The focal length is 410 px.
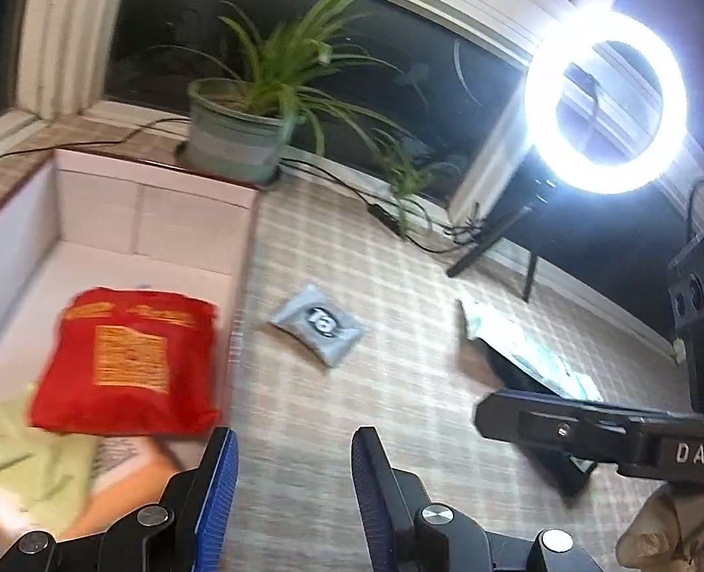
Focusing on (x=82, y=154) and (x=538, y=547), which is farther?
(x=82, y=154)

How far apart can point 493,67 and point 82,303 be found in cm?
62.7

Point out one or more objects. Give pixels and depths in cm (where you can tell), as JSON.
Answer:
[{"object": "red packet", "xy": [127, 370], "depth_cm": 16.6}, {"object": "green cloth", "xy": [18, 462], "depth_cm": 12.9}, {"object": "grey pouch", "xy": [319, 324], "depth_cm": 37.3}, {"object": "box", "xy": [247, 224]}]

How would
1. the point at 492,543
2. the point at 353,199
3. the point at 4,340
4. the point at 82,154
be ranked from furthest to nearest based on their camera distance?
the point at 353,199, the point at 82,154, the point at 4,340, the point at 492,543

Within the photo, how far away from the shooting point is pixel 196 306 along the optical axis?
0.785 ft

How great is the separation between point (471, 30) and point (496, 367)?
1.512ft

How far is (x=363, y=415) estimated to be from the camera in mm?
325

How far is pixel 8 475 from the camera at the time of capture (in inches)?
4.83

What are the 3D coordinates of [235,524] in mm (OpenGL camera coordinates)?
(-69, -148, -213)

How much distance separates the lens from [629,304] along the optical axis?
0.862 m

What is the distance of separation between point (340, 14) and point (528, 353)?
51.8 centimetres

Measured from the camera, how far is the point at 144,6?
0.458m

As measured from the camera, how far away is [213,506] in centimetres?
7.5

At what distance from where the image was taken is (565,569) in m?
0.054

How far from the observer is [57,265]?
29.3cm

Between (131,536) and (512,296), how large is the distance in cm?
64.6

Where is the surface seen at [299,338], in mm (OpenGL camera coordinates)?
(-46, -46, -351)

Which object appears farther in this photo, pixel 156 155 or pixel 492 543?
pixel 156 155
